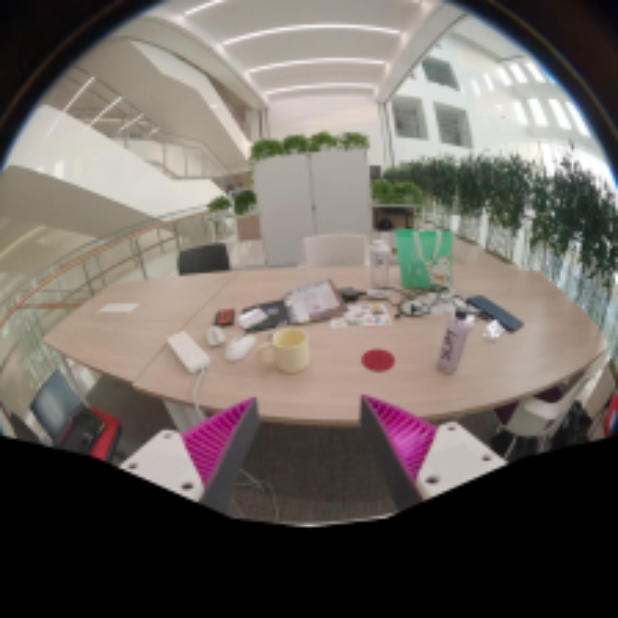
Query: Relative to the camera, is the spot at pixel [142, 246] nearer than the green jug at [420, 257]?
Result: No.
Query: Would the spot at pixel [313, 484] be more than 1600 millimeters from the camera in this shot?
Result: No.
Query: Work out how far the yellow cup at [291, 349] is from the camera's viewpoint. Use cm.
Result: 58.3 centimeters.
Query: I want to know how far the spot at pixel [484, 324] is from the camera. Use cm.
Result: 71.4 centimeters.
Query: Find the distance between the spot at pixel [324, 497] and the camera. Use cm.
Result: 103.5 centimeters.
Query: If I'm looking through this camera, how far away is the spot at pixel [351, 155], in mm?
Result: 2677 millimeters.
